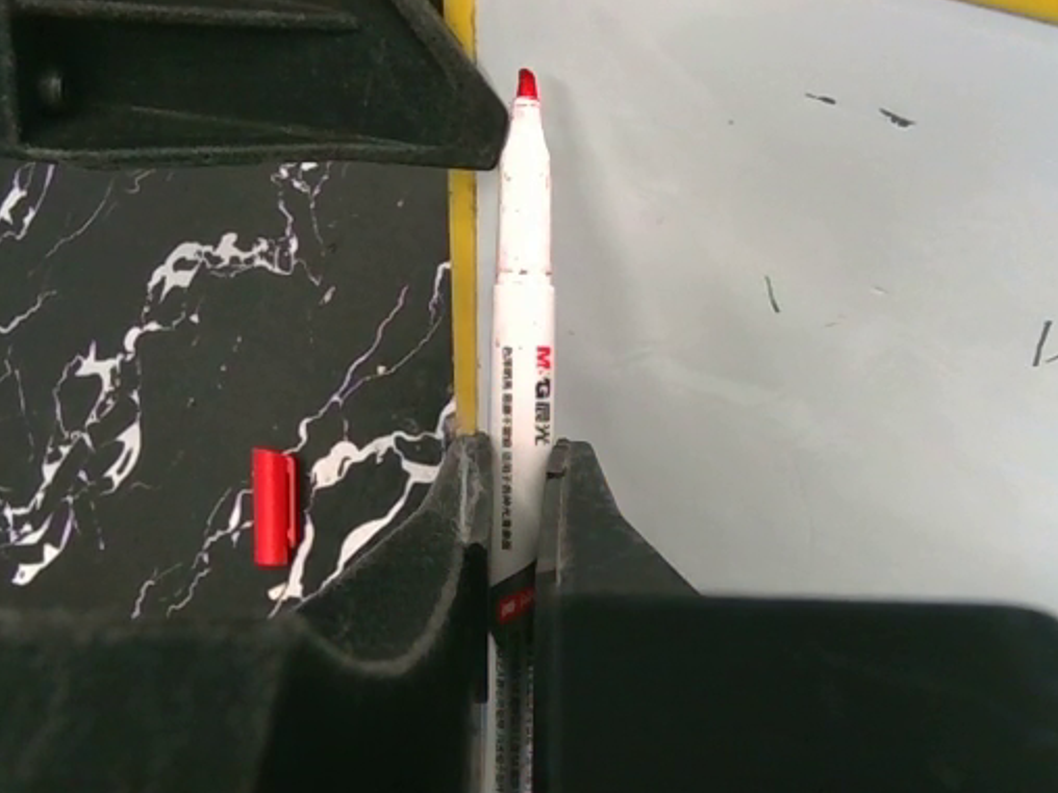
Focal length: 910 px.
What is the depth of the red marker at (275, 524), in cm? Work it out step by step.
Physical span ≈ 4.1 cm
Endpoints: (274, 450), (277, 566)
Span in the image = √((277 - 274)² + (566 - 450)²) = 116 px
Distance from the camera = focal length · physical span / span in the image = 910 · 4.1 / 116 = 32.2 cm
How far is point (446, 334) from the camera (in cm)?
32.7
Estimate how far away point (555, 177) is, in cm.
18.3
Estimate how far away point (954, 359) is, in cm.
15.2
